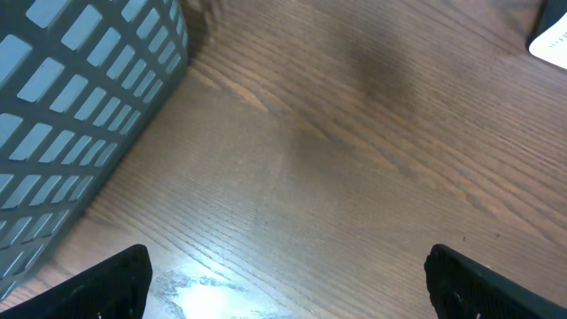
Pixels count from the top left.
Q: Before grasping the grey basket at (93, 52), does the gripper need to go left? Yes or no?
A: yes
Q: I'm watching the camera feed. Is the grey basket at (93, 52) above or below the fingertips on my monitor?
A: above
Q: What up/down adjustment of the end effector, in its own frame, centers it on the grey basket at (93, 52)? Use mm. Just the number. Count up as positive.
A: 54
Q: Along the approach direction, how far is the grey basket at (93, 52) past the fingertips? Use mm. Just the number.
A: 117
